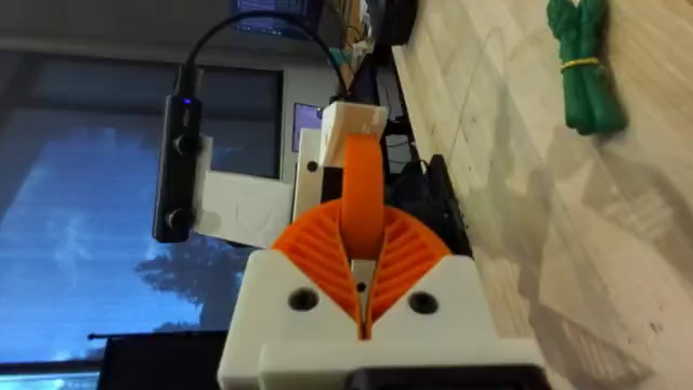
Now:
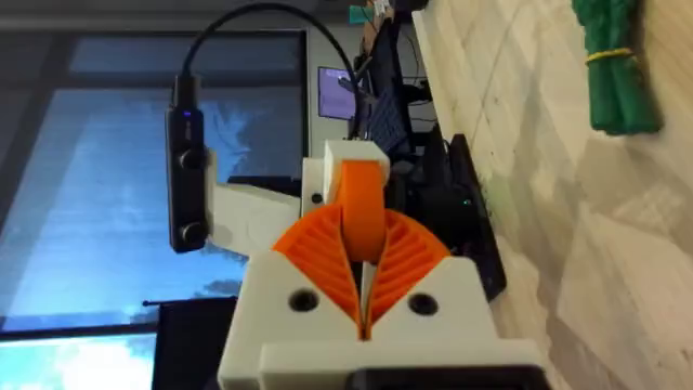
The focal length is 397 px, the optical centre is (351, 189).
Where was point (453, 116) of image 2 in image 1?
[431, 139]
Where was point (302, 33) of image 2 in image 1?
[280, 72]
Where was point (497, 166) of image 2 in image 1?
[474, 180]
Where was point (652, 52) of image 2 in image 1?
[616, 62]
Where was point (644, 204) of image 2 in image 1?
[614, 194]
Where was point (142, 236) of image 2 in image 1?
[94, 266]
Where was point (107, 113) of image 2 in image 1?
[70, 136]
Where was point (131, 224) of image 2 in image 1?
[84, 253]
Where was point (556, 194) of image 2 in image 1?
[531, 197]
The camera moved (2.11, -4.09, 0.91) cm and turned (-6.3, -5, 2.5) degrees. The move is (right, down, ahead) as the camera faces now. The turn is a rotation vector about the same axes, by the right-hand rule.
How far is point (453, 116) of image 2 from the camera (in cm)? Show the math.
Same point in image 1: (431, 139)
Lens distortion: small
With the camera's turn undone = (431, 139) rotated by (6.3, 5, -2.5) degrees = (467, 88)
Disparity in y = 88 − 116 = -28 px
Pixels from centre = 88 − 189 = -101 px
Depth = (focal length × move down − pixels from centre × move ahead) / disparity = (397 × (-4.09) − (-101) × 0.91) / (-28) = (-1623.73 − (-91.91)) / (-28) = -1531.82 / (-28) = 54.7 cm
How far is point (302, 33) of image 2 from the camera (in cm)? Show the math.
Same point in image 1: (280, 72)
Lens distortion: small
With the camera's turn undone = (280, 72) rotated by (6.3, 5, -2.5) degrees = (307, 27)
Disparity in y = 27 − 33 = -6 px, too small to triangulate
Estimated depth ≈ 255.3 cm
